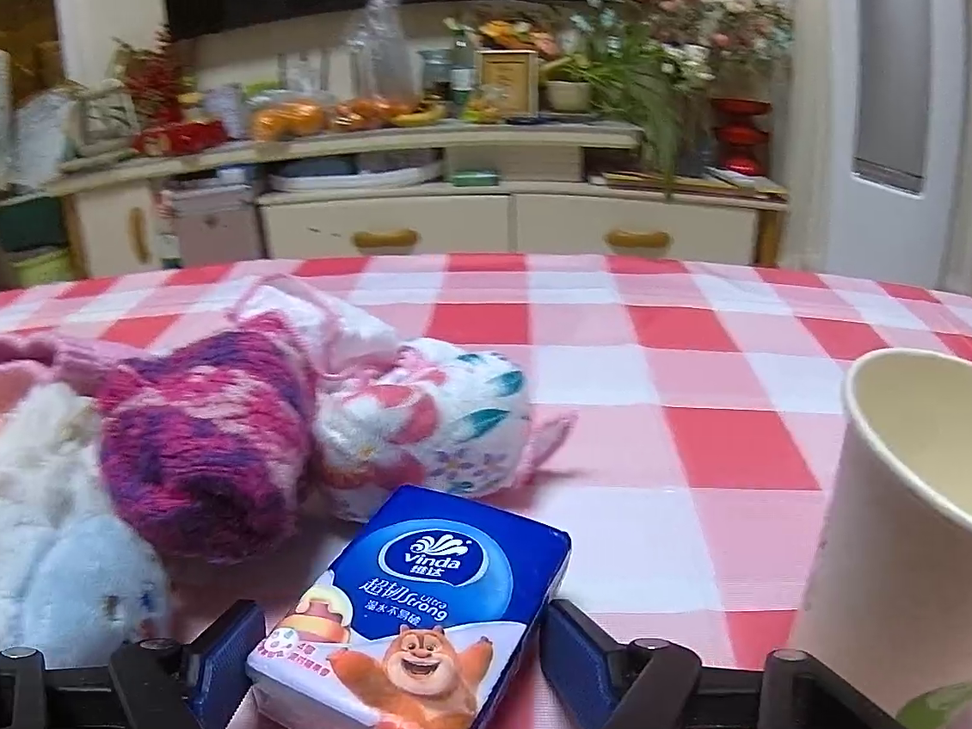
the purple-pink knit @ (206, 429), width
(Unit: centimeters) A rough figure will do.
6 cm
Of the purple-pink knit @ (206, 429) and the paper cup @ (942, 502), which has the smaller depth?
The paper cup
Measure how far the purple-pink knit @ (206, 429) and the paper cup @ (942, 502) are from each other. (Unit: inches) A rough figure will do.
6 in
